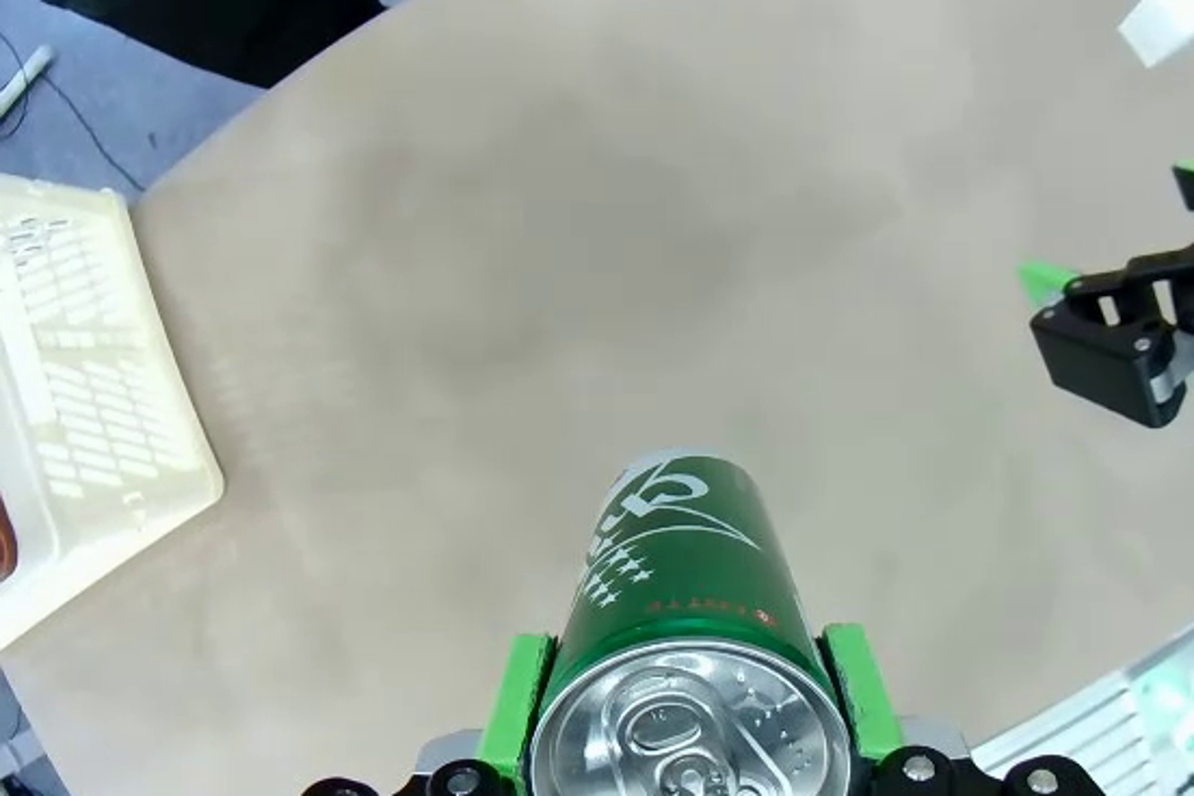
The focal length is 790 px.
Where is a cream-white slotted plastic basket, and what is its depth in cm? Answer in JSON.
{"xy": [109, 466], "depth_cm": 36.9}
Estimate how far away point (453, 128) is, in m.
0.436
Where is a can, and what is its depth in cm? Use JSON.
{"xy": [688, 758], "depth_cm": 11.5}
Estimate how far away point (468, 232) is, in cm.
44.4
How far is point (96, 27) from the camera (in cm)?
123.0
